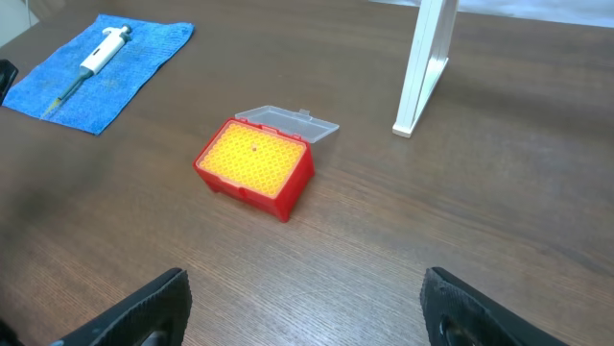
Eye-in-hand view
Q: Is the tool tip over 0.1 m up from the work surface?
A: yes
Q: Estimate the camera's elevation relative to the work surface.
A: 0.344 m
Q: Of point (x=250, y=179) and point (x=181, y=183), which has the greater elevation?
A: point (x=250, y=179)
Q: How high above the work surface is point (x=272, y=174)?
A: 0.057 m
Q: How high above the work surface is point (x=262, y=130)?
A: 0.059 m
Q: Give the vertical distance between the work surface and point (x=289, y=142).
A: 0.058 m
